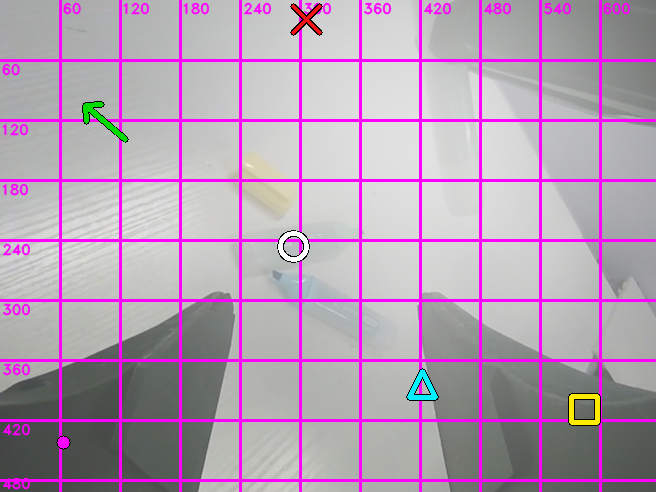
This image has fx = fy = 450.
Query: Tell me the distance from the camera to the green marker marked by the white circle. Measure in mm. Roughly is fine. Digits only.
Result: 296
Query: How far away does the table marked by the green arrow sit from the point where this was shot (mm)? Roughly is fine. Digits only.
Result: 260
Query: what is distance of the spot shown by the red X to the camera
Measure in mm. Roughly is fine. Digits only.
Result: 395
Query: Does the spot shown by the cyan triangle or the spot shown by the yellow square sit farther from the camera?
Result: spot shown by the cyan triangle
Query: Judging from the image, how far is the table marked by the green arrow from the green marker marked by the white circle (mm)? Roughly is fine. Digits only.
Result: 145
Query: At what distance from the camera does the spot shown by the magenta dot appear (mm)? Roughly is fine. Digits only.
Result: 62
